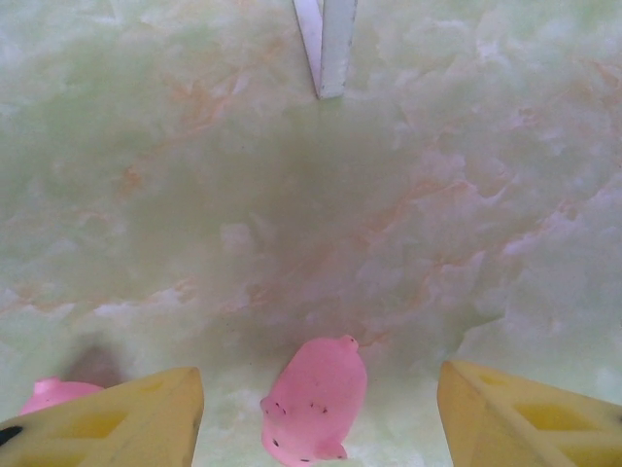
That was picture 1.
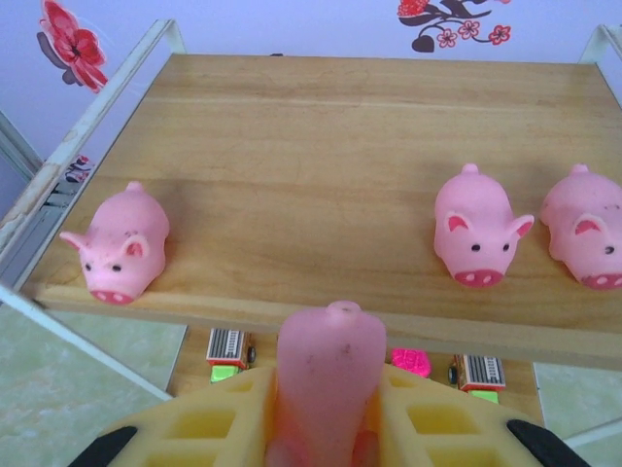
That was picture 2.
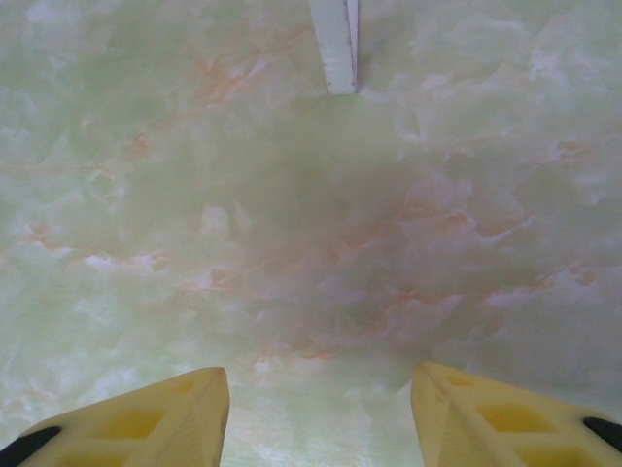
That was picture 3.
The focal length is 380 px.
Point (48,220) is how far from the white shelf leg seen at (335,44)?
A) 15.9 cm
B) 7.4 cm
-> A) 15.9 cm
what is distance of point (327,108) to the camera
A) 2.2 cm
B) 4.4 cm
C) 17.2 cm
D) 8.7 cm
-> C) 17.2 cm
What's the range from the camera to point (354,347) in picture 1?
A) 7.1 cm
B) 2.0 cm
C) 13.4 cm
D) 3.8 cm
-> C) 13.4 cm
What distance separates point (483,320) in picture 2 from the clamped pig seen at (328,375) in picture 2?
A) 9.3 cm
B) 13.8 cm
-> A) 9.3 cm
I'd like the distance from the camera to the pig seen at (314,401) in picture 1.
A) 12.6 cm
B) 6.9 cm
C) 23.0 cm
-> A) 12.6 cm
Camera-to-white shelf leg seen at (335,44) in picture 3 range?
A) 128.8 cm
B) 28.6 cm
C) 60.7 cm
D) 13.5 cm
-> D) 13.5 cm
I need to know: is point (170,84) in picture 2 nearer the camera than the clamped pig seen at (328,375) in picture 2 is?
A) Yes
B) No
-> B) No
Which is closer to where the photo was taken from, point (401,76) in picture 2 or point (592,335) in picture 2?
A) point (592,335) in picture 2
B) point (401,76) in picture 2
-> A) point (592,335) in picture 2
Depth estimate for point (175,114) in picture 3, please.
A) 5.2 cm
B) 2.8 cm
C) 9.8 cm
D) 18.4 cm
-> D) 18.4 cm
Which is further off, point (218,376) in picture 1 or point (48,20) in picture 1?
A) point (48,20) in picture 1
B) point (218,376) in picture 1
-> A) point (48,20) in picture 1
